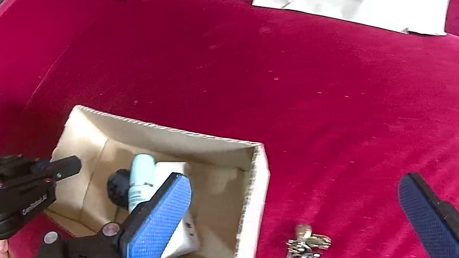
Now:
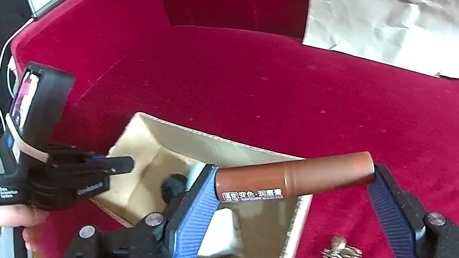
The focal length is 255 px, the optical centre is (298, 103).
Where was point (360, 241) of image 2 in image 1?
[328, 227]
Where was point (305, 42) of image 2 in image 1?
[255, 2]
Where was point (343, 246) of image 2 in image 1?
[309, 235]
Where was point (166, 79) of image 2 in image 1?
[111, 61]
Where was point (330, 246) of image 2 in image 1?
[295, 236]
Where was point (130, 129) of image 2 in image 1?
[70, 126]
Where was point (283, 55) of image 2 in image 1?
[231, 19]
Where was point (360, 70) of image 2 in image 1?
[317, 29]
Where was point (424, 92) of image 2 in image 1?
[391, 51]
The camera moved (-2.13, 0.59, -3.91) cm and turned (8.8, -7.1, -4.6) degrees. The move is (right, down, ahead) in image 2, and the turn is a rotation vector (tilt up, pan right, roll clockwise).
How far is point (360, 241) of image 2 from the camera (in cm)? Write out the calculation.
Match in image 1: (328, 227)
Lens distortion: too large to triangulate
Depth: about 22.5 cm
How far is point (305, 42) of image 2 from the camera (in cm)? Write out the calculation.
Match in image 1: (255, 2)
Lens distortion: too large to triangulate
Depth: about 44.6 cm
